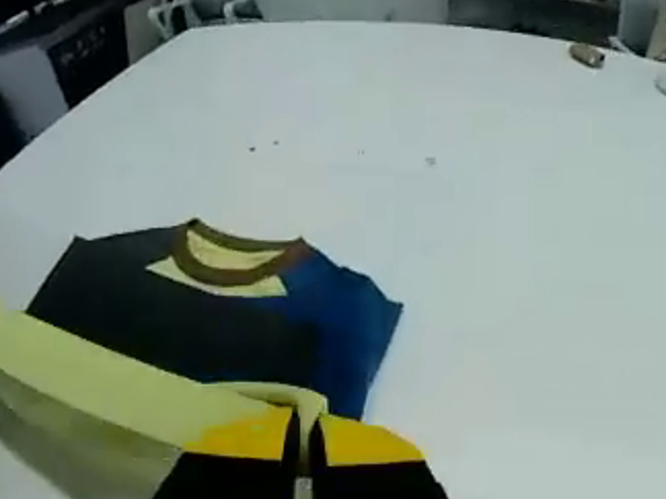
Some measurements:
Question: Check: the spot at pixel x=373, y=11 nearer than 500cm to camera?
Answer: Yep.

